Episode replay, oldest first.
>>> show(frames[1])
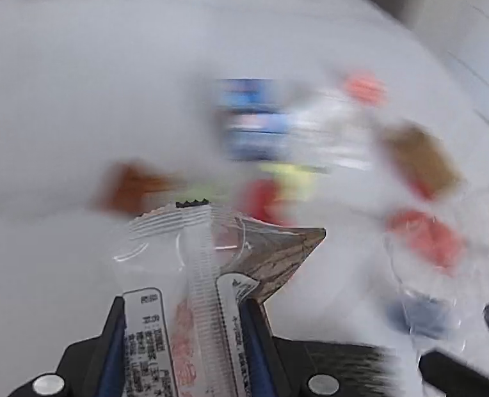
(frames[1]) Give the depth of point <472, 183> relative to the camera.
48.1 centimeters
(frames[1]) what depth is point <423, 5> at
169.6 centimeters
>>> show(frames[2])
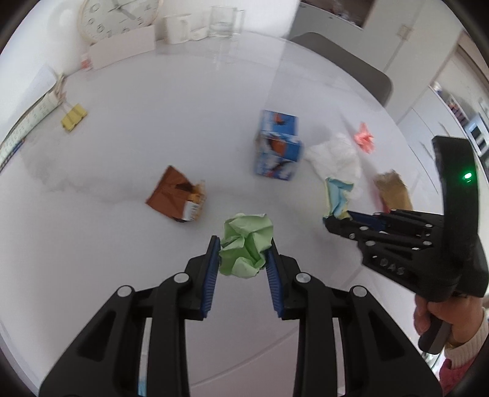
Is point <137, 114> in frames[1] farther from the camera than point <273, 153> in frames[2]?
yes
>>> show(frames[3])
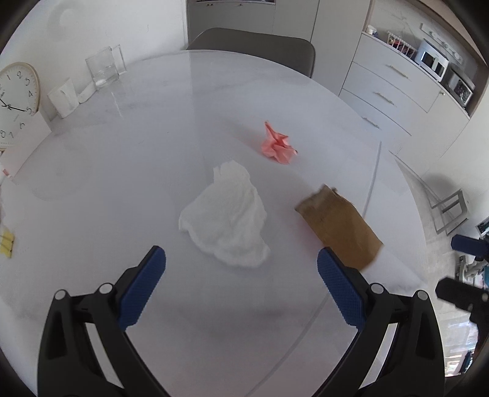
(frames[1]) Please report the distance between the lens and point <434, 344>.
33.0 centimeters
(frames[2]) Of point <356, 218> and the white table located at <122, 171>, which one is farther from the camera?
the white table located at <122, 171>
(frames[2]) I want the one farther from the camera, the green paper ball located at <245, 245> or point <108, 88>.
point <108, 88>
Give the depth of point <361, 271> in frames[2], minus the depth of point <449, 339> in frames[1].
-13.9 centimeters
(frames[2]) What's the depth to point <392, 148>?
33.7 centimeters
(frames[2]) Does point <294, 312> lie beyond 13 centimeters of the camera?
no
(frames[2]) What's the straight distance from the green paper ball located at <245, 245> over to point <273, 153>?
13.1 centimeters
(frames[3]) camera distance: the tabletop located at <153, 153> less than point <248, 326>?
no
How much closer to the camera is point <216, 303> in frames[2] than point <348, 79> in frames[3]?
102.9 centimeters
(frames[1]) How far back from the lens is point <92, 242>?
30.8 centimeters
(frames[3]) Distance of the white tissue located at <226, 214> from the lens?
18.9 centimeters
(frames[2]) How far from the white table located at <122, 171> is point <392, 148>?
54.4 centimeters
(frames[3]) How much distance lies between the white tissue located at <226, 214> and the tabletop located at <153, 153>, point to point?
14.9 centimeters
